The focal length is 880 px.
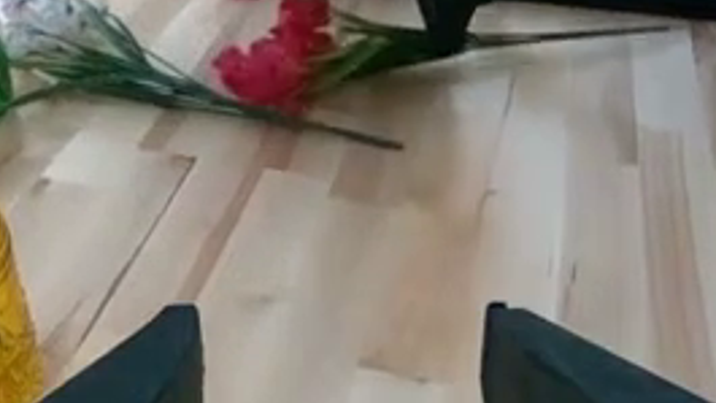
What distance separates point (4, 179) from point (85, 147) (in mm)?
56

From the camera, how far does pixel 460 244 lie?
48.6cm

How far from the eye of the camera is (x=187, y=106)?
23.27 inches

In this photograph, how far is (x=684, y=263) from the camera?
480mm

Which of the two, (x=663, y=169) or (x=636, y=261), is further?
(x=663, y=169)

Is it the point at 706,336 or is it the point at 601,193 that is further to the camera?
the point at 601,193

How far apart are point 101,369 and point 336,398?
1.059ft

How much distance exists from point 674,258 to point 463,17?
201 mm

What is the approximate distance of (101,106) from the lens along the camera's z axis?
58.7 cm

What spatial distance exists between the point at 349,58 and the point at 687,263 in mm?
253

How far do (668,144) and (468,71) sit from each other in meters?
0.147

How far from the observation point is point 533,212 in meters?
0.513

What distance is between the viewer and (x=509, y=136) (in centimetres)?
57.5

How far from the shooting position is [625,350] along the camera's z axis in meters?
0.430

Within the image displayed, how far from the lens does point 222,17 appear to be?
27.61 inches

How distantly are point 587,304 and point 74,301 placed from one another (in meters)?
0.260

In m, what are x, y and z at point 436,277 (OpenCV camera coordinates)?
(0.039, 0.039, 0.466)

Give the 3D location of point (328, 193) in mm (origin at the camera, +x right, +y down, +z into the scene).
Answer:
(-19, -5, 521)

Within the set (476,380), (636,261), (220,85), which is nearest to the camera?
(476,380)

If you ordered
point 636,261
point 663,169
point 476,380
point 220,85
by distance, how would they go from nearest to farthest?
point 476,380
point 636,261
point 663,169
point 220,85

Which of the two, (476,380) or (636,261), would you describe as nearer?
(476,380)

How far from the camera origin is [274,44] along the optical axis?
578 mm

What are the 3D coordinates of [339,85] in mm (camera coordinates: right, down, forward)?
(-15, -82, 617)
